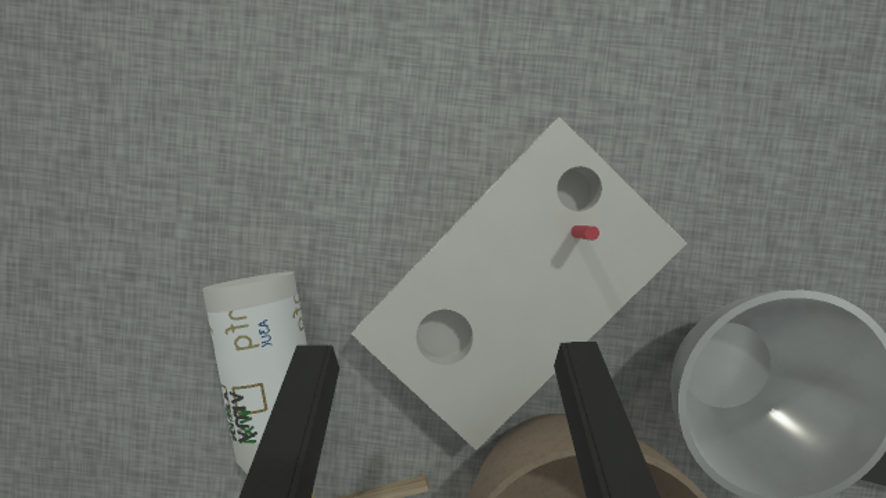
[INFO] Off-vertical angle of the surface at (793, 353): 35°
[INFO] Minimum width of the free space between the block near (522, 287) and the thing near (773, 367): 4.0 centimeters
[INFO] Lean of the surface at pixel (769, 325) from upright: 36°
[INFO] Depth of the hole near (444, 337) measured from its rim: 1.7 centimeters
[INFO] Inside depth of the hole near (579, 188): 2.1 centimeters
